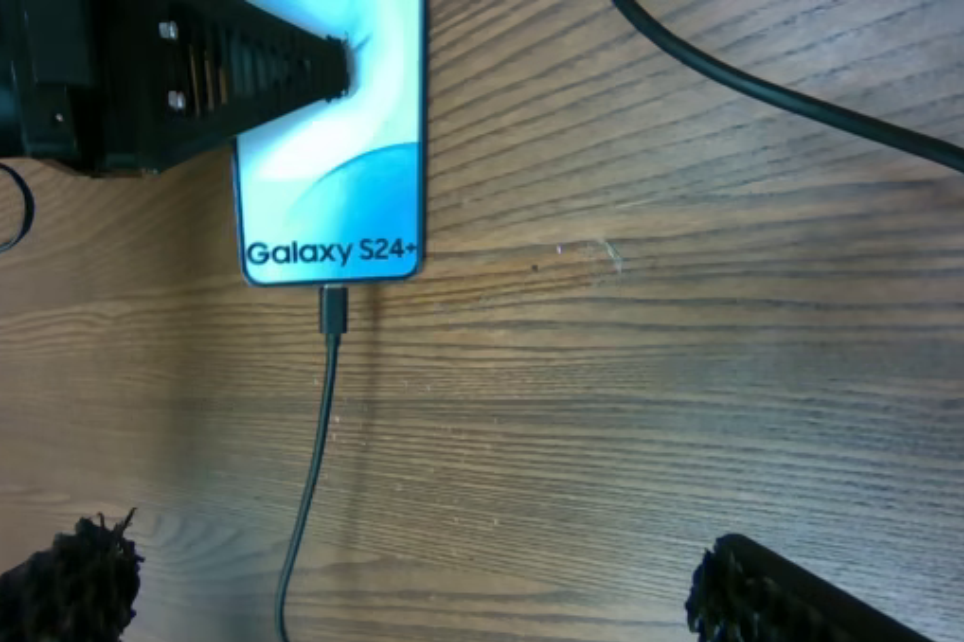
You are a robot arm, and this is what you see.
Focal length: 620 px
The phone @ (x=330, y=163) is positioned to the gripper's left.
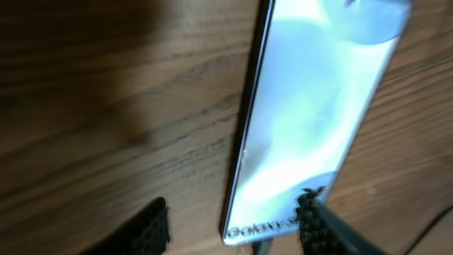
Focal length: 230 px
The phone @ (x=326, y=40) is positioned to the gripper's right.
